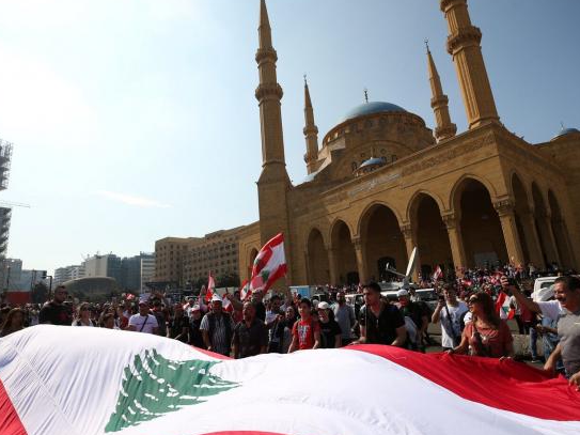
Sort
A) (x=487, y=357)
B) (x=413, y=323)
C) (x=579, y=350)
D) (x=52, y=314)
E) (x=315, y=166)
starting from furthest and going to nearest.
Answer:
(x=315, y=166) → (x=413, y=323) → (x=52, y=314) → (x=487, y=357) → (x=579, y=350)

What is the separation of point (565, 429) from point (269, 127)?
28.3m

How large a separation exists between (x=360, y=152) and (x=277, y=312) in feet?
89.4

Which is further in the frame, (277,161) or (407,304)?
(277,161)

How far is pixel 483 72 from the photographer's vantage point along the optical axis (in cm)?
2103

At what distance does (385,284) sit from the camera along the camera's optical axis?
749 inches

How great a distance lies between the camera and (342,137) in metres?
36.0

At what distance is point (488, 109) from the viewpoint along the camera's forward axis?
65.8 ft

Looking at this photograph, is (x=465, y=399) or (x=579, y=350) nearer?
(x=465, y=399)

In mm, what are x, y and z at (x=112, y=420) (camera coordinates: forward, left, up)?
(2861, 1385, -1585)

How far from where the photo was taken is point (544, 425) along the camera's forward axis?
2.38m

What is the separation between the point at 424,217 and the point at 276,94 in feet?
50.2

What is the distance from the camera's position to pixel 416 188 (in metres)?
21.1

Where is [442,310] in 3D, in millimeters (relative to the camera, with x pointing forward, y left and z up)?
(6542, -2770, -1676)

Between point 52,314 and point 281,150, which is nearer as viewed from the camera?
point 52,314

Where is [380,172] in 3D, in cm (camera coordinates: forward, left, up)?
(2333, -592, 294)

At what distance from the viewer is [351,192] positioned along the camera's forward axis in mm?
25272

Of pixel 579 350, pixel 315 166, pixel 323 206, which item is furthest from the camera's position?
pixel 315 166

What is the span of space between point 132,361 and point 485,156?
746 inches

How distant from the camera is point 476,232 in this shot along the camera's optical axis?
2554 centimetres

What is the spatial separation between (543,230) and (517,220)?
103 inches

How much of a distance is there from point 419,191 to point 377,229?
7.67 metres

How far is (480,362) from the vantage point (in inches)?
130
